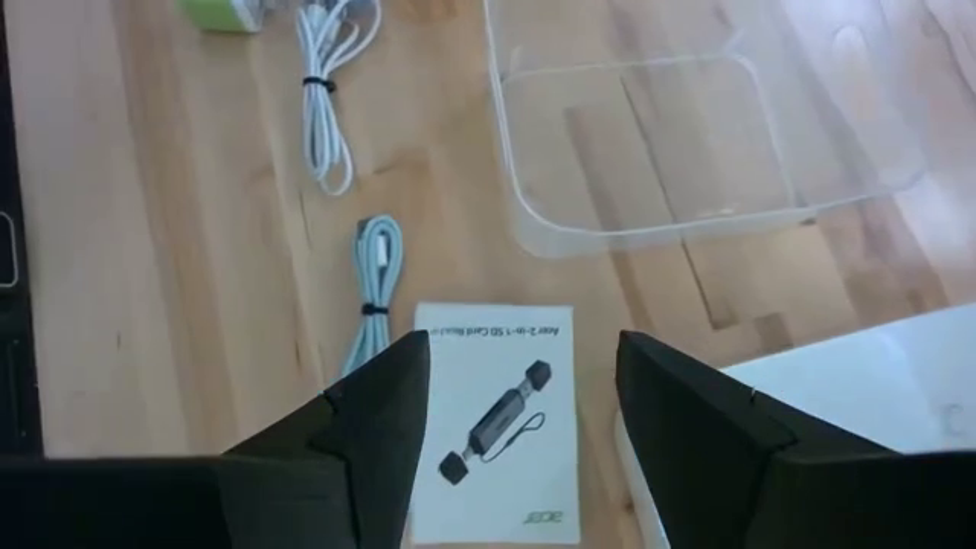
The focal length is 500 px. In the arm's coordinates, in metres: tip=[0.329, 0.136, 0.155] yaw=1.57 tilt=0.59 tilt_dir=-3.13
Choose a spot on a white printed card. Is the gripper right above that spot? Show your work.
White printed card: pixel (496, 435)
Spot straight below the gripper: (508, 378)
Error right in the image: about -0.007 m
Error up in the image: about -0.028 m
Image right, in the arm's axes = (cos(yaw), sin(yaw)) = (cos(1.57), sin(1.57)) = (0.001, 1.000)
Image up, in the arm's axes = (-sin(yaw), cos(yaw)) = (-1.000, 0.001)
Move = error right * image right + error up * image up = -0.007 * (0.001, 1.000) + (-0.028) * (-1.000, 0.001) = (0.028, -0.007) m
Goal = tip + move = (0.329, 0.136) + (0.028, -0.007) = (0.357, 0.129) m
Length of the move = sqrt(0.028^2 + (-0.007)^2) = 0.029 m
Lined up (within 0.02 m)? 0.029 >= 0.02, so no
